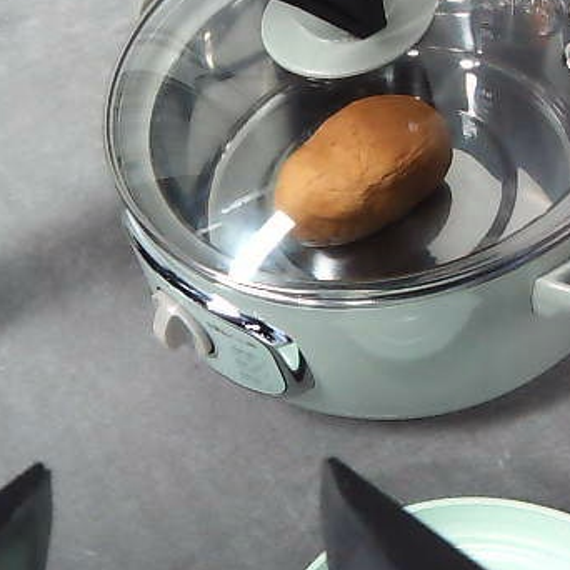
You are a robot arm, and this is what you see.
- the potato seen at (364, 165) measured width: 0.08 m
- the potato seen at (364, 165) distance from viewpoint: 0.35 m
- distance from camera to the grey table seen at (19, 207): 0.55 m
